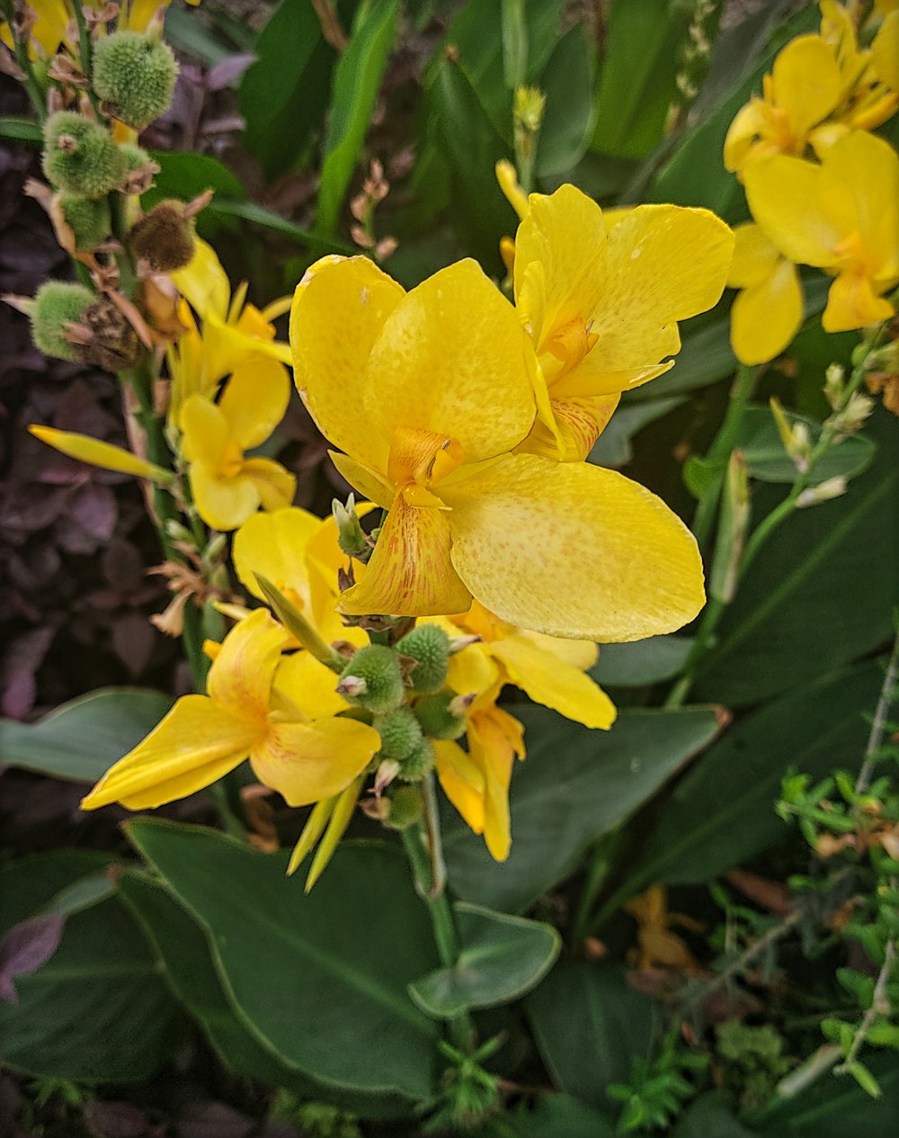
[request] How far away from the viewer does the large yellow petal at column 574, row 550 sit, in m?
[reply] 0.274
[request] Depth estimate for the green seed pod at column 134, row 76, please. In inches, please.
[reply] 13.8
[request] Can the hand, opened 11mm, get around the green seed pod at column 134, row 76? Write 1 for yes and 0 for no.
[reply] 0
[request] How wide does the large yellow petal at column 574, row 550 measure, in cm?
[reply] 3.8
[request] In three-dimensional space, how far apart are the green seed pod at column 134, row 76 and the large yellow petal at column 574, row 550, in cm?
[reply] 19.4
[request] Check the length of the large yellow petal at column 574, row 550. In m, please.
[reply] 0.060
